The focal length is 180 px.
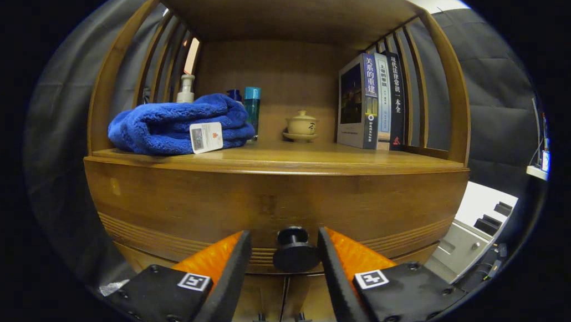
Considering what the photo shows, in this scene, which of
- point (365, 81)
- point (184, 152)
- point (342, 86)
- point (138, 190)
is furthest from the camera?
point (342, 86)

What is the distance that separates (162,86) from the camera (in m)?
0.359

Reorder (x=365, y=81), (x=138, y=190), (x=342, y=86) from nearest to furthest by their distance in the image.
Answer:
1. (x=138, y=190)
2. (x=365, y=81)
3. (x=342, y=86)

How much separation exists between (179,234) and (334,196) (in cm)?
16.6

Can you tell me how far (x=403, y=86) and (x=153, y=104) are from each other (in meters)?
0.540

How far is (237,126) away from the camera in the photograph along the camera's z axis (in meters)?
0.290

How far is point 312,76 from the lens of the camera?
1.781 ft

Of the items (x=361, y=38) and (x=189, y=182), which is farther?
(x=361, y=38)

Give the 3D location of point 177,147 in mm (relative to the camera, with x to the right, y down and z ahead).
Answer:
(-122, -18, 180)

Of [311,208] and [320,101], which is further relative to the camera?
[320,101]

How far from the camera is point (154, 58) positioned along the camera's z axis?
29.2 cm

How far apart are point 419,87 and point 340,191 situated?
15.51 inches

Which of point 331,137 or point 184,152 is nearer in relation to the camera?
point 184,152

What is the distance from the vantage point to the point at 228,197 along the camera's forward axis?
152 mm

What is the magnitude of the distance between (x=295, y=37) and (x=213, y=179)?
640 millimetres

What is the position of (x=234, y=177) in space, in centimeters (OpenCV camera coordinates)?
(-4.4, 1.7, 15.0)

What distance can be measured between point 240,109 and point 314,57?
1.415 ft

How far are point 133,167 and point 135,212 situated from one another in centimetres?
6.3

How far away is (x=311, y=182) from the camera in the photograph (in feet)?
0.505

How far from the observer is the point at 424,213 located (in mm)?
175

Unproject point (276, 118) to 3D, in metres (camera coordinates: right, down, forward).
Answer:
(-0.029, -0.156, 0.568)

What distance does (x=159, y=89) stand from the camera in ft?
1.163

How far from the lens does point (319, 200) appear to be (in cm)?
15.9
